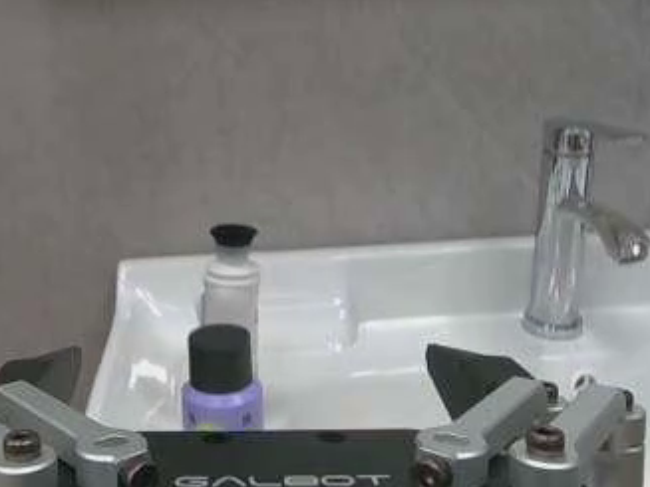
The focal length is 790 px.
Question: So how far away from us is the point at 148,160 in this picture? Answer in a sentence.
Answer: The point at 148,160 is at a depth of 71.2 centimeters.

Question: Of the two, the point at 633,209 and the point at 561,229, which is closest to the camera? Answer in a sentence.
Answer: Looking at the point at 633,209 and the point at 561,229, what sits nearer the lens is the point at 561,229.

Question: How far is the point at 454,213 to the point at 148,160? Answer in a sentence.
Answer: Measured point to point, the point at 454,213 and the point at 148,160 are 29.8 centimeters apart.

Question: For this image, determine the depth of the point at 287,16. Answer in a sentence.
Answer: The point at 287,16 is at a depth of 69.8 centimeters.

